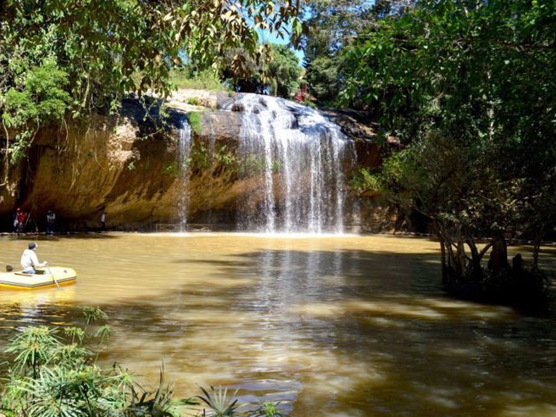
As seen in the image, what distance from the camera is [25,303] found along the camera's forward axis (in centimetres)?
1051

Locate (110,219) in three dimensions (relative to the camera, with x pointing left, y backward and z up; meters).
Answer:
(8.38, -30.00, -0.57)

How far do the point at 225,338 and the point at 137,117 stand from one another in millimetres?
20357

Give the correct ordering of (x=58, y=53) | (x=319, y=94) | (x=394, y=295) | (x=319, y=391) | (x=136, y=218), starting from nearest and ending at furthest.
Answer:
1. (x=319, y=391)
2. (x=394, y=295)
3. (x=58, y=53)
4. (x=136, y=218)
5. (x=319, y=94)

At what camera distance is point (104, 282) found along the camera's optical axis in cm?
1313

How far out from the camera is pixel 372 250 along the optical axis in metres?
23.3

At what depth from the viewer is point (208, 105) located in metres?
31.3

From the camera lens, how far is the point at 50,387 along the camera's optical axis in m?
3.46

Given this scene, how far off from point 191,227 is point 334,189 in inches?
311

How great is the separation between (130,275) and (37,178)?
14.2 metres

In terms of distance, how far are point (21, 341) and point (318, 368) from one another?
12.3 feet

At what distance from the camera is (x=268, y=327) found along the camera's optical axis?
9057 millimetres

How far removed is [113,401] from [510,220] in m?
9.65

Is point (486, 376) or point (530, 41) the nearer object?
point (486, 376)

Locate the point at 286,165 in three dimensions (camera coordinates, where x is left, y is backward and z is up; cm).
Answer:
(-41, -3098, 220)

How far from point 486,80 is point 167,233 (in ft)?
69.6

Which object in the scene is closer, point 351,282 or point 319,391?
point 319,391

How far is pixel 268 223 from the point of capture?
32185mm

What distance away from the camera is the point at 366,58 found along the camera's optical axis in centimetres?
1223

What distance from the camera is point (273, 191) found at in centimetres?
3183

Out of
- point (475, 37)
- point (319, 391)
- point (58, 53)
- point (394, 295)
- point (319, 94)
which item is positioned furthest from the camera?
point (319, 94)

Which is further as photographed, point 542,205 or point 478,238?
point 478,238

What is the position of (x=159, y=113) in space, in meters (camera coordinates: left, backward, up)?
(5.07, -25.71, 4.05)
